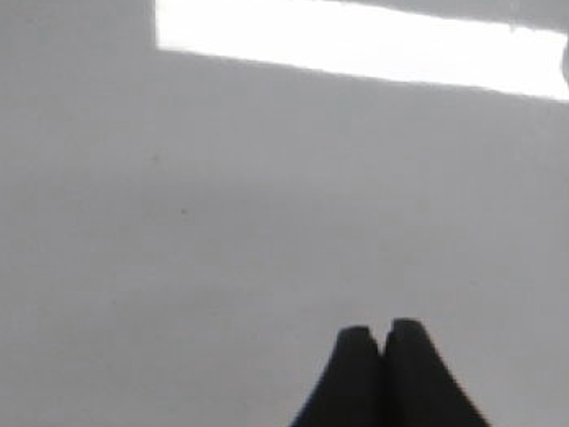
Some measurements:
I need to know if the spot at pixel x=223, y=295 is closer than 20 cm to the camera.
yes
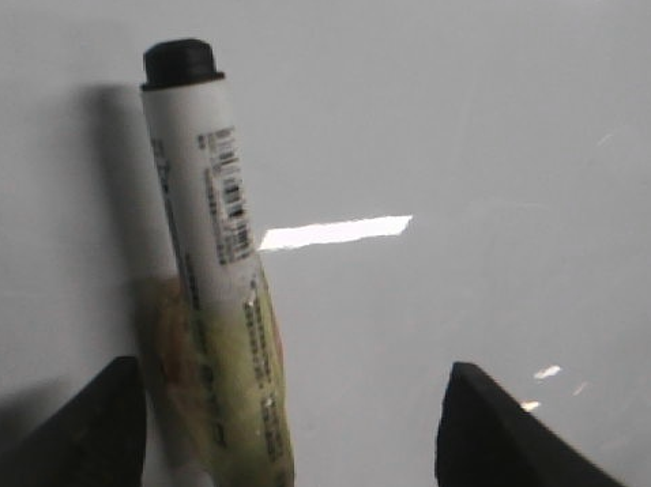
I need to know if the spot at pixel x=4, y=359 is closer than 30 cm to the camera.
yes
